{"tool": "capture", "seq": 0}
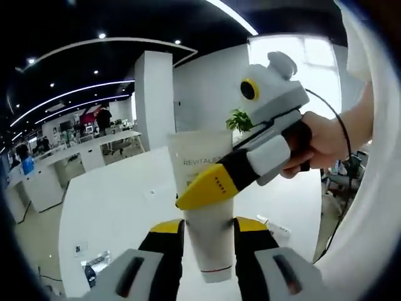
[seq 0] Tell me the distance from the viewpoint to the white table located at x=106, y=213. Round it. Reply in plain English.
Approximately 0.36 m.
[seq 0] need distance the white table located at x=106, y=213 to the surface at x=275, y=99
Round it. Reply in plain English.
approx 0.57 m
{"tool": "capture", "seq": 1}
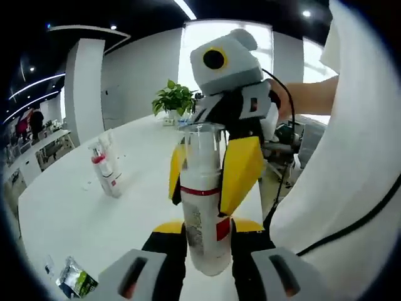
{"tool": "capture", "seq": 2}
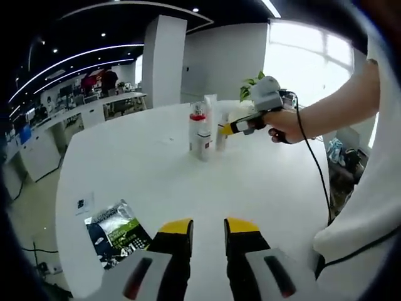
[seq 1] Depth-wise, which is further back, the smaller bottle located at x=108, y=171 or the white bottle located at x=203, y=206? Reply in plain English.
Farther: the smaller bottle
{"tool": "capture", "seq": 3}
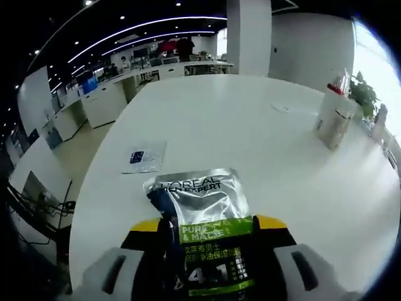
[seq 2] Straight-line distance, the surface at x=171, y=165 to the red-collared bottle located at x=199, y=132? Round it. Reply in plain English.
I get 0.12 m.
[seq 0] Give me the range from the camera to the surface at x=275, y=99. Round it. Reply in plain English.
Depth: 0.10 m.
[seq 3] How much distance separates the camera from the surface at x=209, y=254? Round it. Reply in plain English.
0.09 m or so.
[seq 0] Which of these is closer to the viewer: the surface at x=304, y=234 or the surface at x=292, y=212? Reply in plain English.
The surface at x=304, y=234 is the nearer one.
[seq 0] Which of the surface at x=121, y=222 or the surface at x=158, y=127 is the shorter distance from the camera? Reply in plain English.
I'd say the surface at x=121, y=222.
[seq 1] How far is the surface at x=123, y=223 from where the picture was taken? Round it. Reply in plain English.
Close to 0.25 m.
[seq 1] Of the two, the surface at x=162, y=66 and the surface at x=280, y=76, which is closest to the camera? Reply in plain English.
That would be the surface at x=280, y=76.
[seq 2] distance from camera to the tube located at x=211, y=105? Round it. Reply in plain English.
0.37 m or so.
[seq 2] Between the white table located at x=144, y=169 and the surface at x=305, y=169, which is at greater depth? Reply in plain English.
The surface at x=305, y=169 is the farther one.
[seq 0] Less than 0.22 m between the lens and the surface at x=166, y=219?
nope
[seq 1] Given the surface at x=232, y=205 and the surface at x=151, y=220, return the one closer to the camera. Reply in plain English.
The surface at x=232, y=205 is in front.
